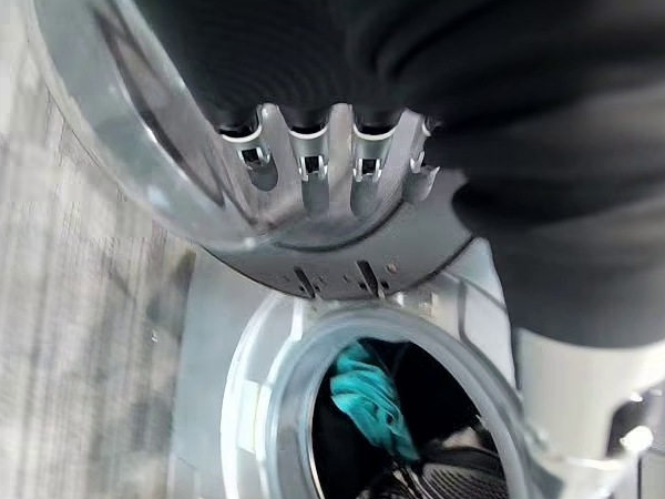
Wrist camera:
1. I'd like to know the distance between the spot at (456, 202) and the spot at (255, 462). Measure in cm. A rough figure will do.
About 49 cm
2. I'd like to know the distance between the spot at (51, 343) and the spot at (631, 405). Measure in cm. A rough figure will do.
About 62 cm
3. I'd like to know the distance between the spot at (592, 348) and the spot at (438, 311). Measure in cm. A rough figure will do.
About 27 cm
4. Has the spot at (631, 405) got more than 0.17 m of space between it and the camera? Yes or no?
No
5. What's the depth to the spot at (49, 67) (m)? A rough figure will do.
About 0.30 m
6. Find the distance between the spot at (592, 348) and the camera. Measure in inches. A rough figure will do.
About 3 in
